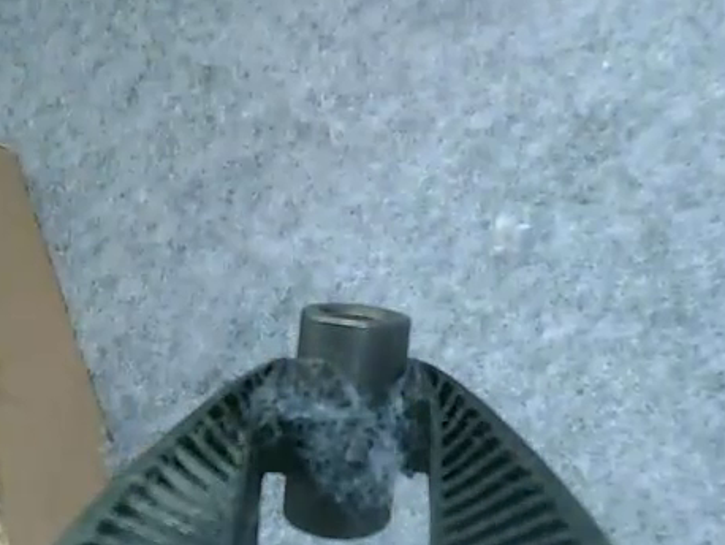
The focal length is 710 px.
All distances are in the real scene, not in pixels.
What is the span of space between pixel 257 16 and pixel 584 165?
0.366 feet

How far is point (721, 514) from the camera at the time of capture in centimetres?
15.4

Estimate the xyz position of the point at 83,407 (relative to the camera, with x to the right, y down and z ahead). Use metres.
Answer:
(-0.083, 0.040, 0.218)

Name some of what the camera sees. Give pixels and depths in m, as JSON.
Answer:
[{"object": "short black sleeve", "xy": [353, 339], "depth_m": 0.107}]

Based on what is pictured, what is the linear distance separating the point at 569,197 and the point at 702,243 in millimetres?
32

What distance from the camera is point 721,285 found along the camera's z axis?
15.9 centimetres

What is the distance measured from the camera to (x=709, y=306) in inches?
6.28

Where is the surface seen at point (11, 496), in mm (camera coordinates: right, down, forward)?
(-85, 54, 179)

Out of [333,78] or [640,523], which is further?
[333,78]

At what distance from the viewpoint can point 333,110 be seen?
0.20 m

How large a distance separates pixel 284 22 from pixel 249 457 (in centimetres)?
15.2

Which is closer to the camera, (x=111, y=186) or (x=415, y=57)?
(x=415, y=57)

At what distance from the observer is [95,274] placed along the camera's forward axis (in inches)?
9.13

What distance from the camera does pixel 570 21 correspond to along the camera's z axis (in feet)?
0.59

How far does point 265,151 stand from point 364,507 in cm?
12.8

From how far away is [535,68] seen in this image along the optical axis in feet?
0.60

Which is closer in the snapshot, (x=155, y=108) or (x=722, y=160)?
(x=722, y=160)

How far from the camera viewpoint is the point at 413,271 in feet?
0.62
